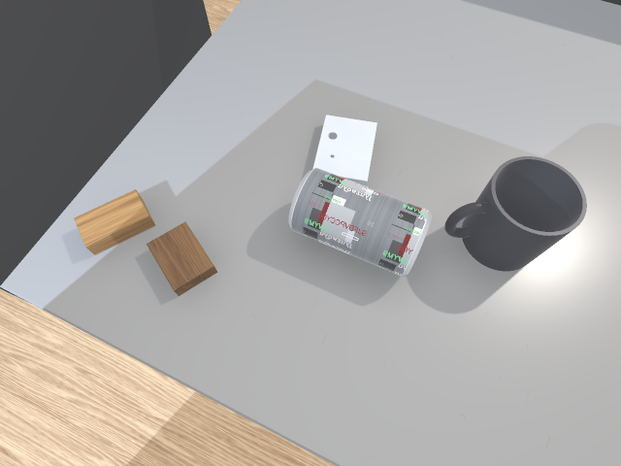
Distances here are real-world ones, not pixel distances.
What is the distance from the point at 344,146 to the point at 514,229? 0.198 m
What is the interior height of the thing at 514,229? 0.081 m
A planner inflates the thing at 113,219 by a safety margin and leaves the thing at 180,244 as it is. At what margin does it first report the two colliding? 0.024 m
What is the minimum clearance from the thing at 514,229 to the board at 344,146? 0.093 m
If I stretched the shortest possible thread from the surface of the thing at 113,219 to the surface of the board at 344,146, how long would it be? 0.172 m
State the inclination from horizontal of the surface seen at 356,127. 0 deg
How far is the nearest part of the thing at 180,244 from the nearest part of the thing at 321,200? 0.081 m
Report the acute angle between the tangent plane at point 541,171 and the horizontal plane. 89 deg
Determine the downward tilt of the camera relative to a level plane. 64 deg
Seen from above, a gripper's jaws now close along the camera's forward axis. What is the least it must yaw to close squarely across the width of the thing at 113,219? 31 deg
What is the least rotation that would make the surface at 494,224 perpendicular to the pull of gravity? 89 deg
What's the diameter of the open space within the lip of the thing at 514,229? 0.072 m
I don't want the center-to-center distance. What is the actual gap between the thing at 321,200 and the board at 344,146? 0.016 m
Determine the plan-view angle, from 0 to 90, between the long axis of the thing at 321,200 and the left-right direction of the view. 25 deg
